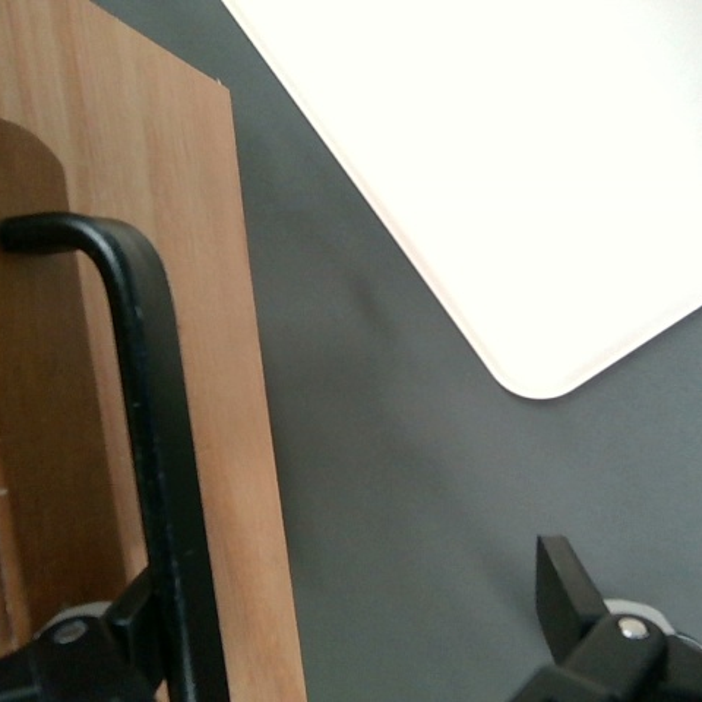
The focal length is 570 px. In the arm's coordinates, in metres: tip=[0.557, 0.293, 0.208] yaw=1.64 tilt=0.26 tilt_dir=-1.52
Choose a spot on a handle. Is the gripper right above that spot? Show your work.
Handle: at (161, 440)
Spot straight below the gripper: (477, 389)
Error right in the image: about -0.027 m
Error up in the image: about 0.041 m, after correcting for the viewing angle (in raw pixels, the point is below the landing spot)
Image right, in the arm's axes = (cos(yaw), sin(yaw)) = (cos(1.64), sin(1.64)) = (-0.069, 0.998)
Image up, in the arm's axes = (-sin(yaw), cos(yaw)) = (-0.998, -0.069)
Move = error right * image right + error up * image up = -0.027 * (-0.069, 0.998) + 0.041 * (-0.998, -0.069) = (-0.039, -0.030) m
Goal = tip + move = (0.557, 0.293) + (-0.039, -0.030) = (0.518, 0.263) m
Length of the move = sqrt((-0.039)^2 + (-0.030)^2) = 0.049 m
Lined up (within 0.02 m)? 0.049 >= 0.02, so no
